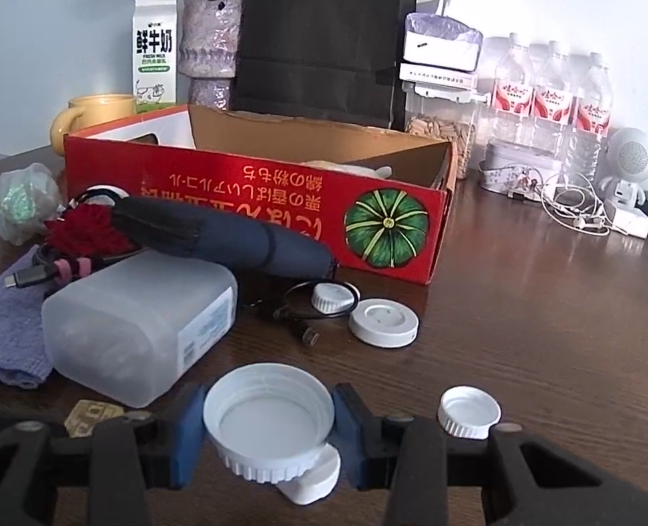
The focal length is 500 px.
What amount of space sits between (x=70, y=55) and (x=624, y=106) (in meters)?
1.138

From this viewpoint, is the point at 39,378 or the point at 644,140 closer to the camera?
the point at 39,378

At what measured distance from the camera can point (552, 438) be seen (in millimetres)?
219

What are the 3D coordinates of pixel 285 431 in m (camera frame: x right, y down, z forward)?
(-0.010, 0.048, 0.135)

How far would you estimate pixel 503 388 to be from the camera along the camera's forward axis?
254mm

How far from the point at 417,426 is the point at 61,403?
0.581 ft

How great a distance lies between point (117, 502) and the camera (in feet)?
0.198

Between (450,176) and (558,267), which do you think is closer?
(450,176)

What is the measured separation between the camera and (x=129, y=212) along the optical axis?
0.810 ft

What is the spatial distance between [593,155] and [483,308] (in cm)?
47.7

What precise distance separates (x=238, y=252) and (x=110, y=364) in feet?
0.294

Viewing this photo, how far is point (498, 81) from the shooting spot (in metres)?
0.672

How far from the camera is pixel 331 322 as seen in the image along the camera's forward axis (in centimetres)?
29.6

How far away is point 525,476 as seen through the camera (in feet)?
0.235

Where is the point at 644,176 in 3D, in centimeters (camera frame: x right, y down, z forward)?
(47.9, -13.0, 62.0)

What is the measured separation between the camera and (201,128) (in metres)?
0.593

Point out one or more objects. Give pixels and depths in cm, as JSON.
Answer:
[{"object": "small white cap", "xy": [469, 410], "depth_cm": 22.1}, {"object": "brown worktop", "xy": [569, 364], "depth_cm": 28.1}, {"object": "milk carton", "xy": [153, 53], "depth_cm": 72.2}, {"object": "black paper bag", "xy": [324, 31], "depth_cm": 68.0}, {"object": "white screw lid", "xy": [268, 420], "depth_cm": 13.8}]

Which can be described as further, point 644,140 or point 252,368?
point 644,140
